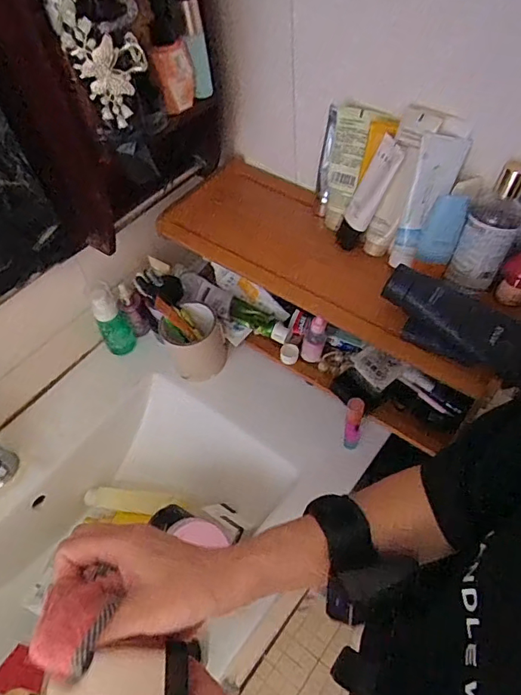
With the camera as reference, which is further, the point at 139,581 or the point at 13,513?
the point at 13,513

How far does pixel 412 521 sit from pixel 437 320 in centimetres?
23.6

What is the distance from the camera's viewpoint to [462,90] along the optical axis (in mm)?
595

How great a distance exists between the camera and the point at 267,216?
27.02 inches

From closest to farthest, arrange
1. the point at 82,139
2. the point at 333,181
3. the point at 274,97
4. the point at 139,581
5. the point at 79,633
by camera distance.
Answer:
the point at 79,633 → the point at 139,581 → the point at 82,139 → the point at 333,181 → the point at 274,97

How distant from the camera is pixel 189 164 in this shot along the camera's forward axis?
71.6 cm

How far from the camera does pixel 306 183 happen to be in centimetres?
76.0

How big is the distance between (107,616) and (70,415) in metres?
0.472

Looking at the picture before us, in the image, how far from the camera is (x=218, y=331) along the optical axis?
73.3 centimetres

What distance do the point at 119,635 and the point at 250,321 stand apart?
493mm

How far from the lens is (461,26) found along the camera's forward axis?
1.665 ft

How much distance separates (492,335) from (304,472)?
0.953 feet

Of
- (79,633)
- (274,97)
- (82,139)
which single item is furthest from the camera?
(274,97)

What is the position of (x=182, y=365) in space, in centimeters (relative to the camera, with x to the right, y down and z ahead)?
(-12.0, 2.8, 73.8)

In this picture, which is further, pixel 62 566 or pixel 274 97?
pixel 274 97

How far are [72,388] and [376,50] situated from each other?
2.007 ft

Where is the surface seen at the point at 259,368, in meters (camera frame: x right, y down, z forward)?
(-0.002, 0.032, 0.723)

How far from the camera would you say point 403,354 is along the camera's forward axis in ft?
1.783

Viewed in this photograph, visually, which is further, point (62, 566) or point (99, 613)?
point (62, 566)

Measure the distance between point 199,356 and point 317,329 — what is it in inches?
7.60

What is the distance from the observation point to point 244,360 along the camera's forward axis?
73.4 cm

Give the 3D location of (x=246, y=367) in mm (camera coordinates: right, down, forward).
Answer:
(-21, 31, 730)

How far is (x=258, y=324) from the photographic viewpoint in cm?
71.4
